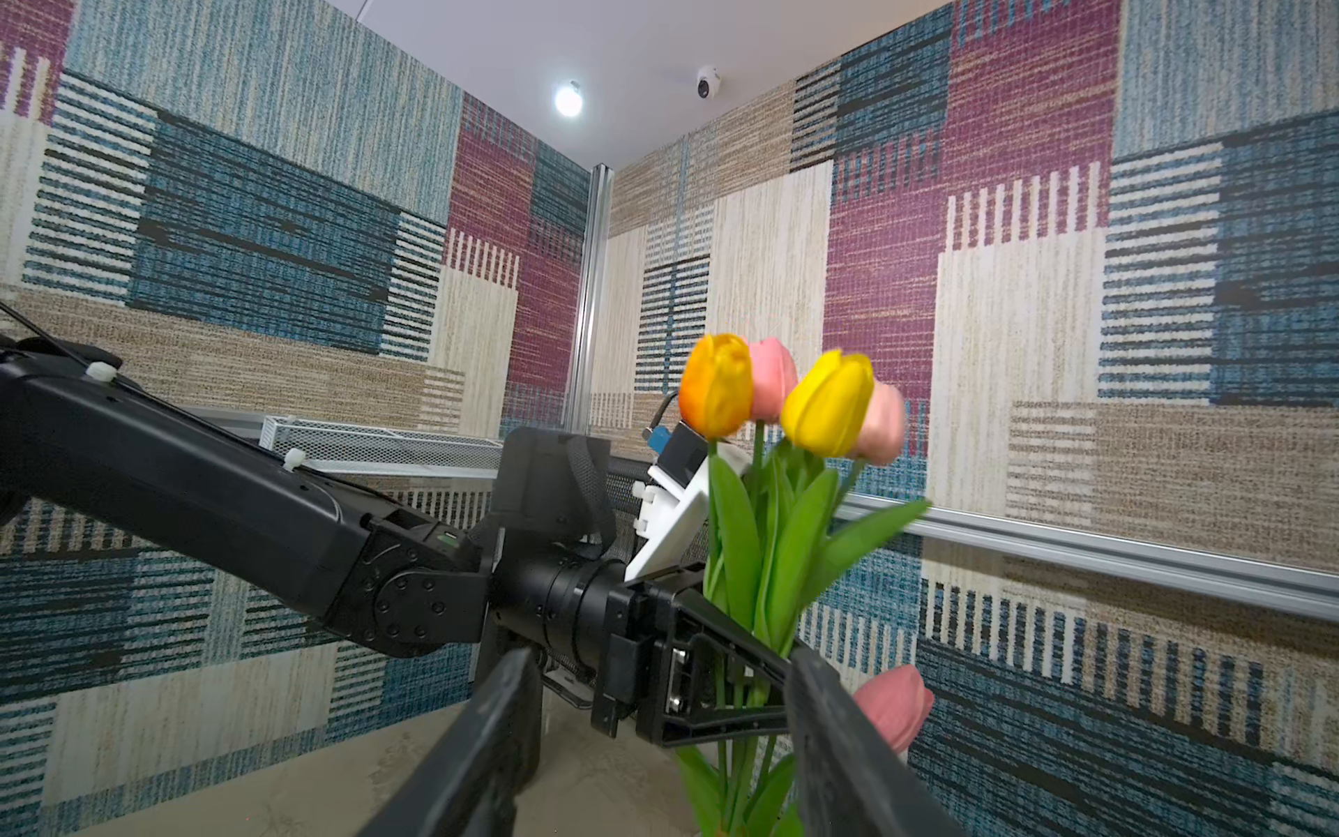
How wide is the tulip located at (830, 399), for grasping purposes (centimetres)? 3.4 cm
